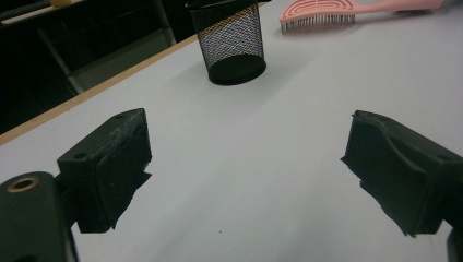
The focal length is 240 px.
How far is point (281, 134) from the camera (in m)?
0.220
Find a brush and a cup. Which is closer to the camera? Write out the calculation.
Brush: at (309, 13), depth ≈ 38.1 cm
Cup: at (225, 19), depth ≈ 26.2 cm
Compare the depths: 26.2 < 38.1
Closer: cup
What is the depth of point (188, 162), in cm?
21.7
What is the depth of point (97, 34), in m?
1.510
